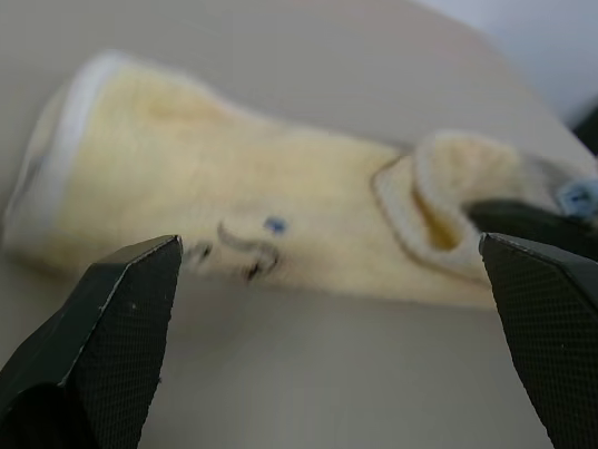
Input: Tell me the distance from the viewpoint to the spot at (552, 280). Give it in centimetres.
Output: It's roughly 7.6 centimetres from the lens.
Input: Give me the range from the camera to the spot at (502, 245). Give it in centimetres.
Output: 9.6 centimetres from the camera.
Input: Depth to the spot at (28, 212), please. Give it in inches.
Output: Approximately 5.2 inches.
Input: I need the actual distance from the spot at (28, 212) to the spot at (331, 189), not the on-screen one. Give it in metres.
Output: roughly 0.129 metres
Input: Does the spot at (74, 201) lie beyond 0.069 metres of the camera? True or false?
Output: true
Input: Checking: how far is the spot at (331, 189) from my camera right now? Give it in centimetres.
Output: It's 21.4 centimetres away.
